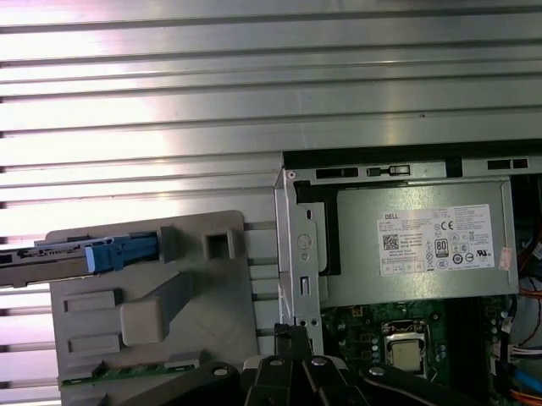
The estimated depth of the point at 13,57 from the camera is 37.8 cm.
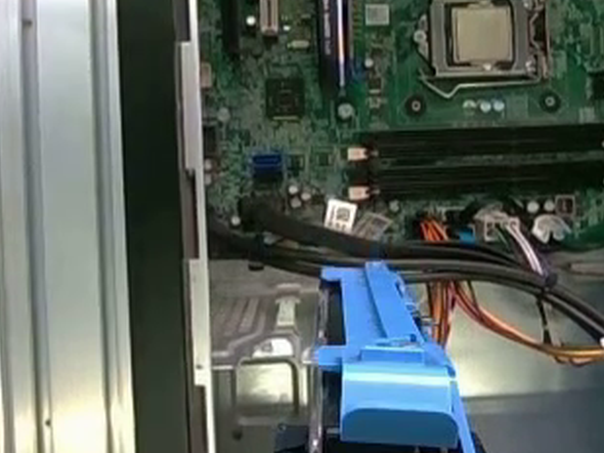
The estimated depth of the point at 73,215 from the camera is 44.0 cm.
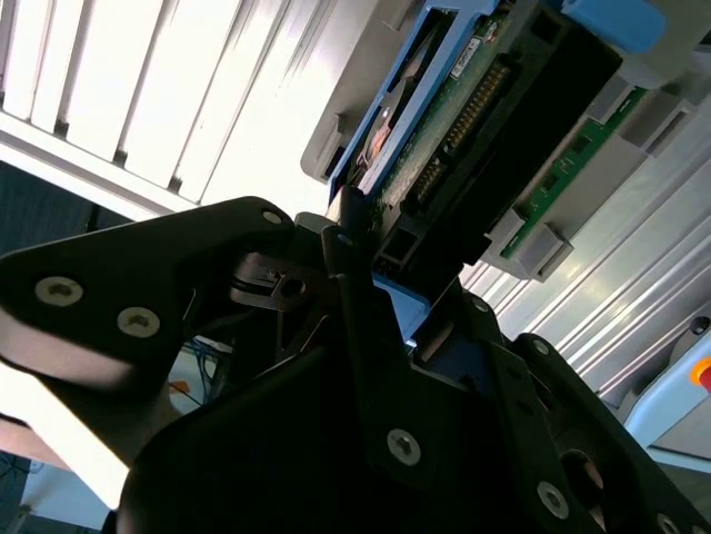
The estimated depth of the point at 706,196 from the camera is 32.5 cm.
